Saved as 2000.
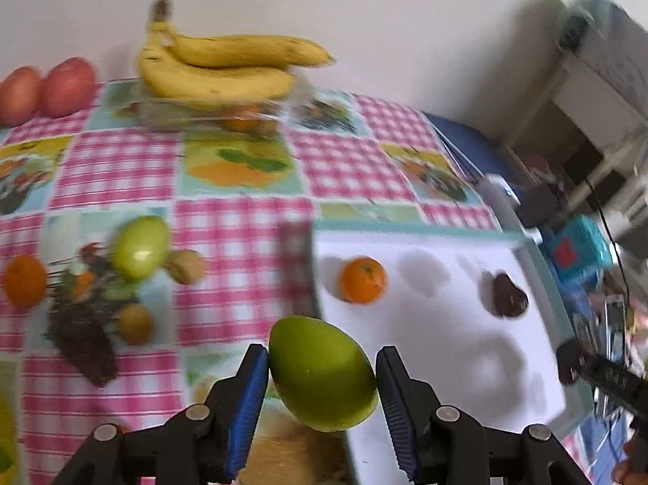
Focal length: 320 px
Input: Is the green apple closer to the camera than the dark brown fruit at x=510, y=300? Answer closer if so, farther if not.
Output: closer
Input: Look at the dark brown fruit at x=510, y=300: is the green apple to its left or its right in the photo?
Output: left
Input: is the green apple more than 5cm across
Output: no
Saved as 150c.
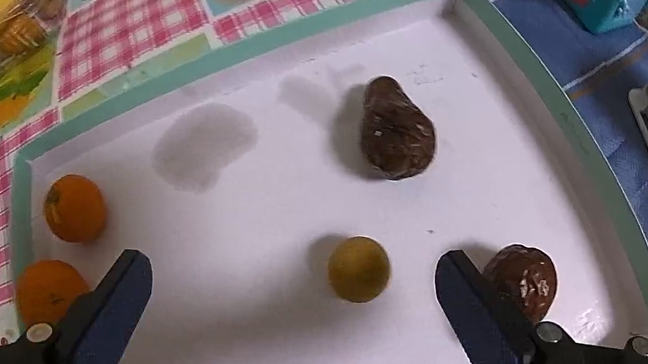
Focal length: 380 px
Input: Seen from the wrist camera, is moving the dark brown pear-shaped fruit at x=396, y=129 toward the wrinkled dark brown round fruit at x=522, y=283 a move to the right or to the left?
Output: right
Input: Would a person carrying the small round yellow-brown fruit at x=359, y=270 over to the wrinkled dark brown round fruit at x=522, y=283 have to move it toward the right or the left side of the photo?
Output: right
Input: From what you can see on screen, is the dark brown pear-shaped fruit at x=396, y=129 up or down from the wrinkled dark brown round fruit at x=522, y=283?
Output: up
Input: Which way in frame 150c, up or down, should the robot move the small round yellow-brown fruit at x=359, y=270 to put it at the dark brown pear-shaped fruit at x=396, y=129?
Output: up
